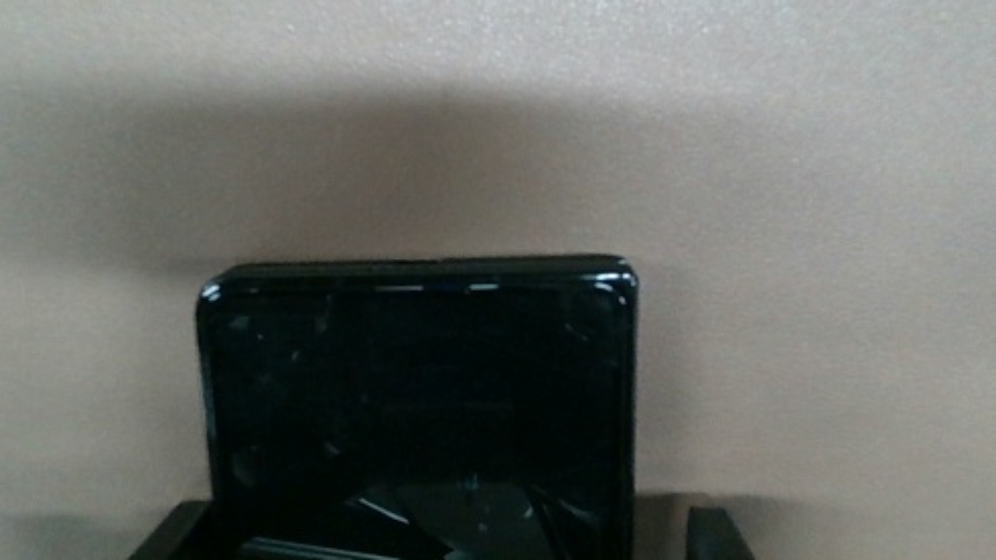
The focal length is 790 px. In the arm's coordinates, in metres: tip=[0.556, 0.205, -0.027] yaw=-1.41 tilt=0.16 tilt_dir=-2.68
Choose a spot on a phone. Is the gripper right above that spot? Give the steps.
Phone: at (420, 473)
Going straight down, the gripper lands at: (456, 525)
Error right in the image: about -0.004 m
Error up in the image: about 0.030 m
Image right, in the arm's axes = (cos(yaw), sin(yaw)) = (cos(-1.41), sin(-1.41)) = (0.160, -0.987)
Image up, in the arm's axes = (-sin(yaw), cos(yaw)) = (0.987, 0.160)
Move = error right * image right + error up * image up = -0.004 * (0.160, -0.987) + 0.030 * (0.987, 0.160) = (0.029, 0.009) m
Target = tip + move = (0.556, 0.205) + (0.029, 0.009) = (0.585, 0.214) m
Length of the move = sqrt(0.029^2 + 0.009^2) = 0.030 m
Lined up (within 0.02 m)? 0.030 >= 0.02, so no
